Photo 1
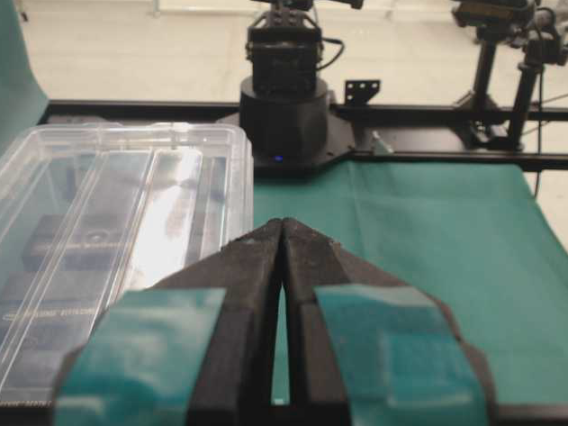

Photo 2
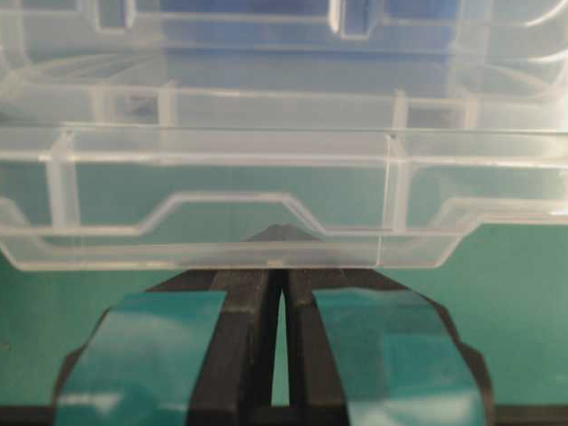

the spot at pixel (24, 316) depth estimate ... 15.0 inches
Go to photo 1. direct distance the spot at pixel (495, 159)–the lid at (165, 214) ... 18.0 inches
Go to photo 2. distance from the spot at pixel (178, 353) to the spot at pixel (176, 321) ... 0.3 inches
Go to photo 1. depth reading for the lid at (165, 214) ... 18.9 inches
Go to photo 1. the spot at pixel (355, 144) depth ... 29.6 inches
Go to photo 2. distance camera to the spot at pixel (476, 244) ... 13.5 inches
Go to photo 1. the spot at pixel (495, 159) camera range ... 29.0 inches
